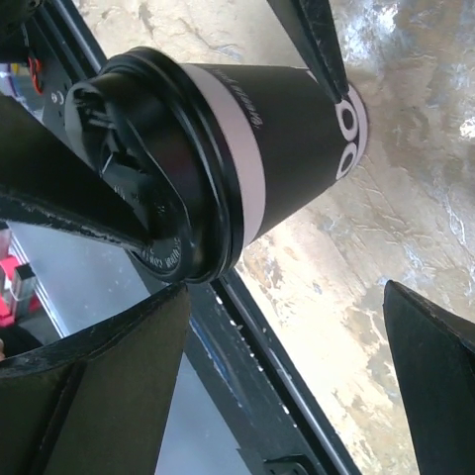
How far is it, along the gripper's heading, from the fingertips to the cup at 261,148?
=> 3cm
